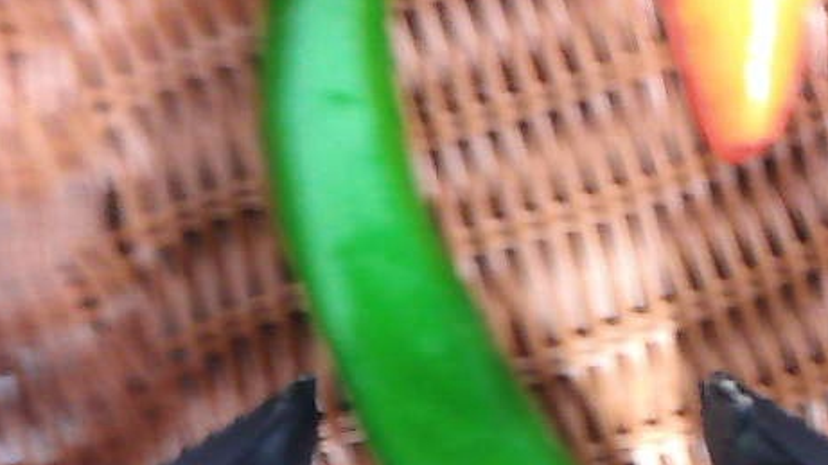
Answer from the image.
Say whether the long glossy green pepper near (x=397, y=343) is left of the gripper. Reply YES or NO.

YES

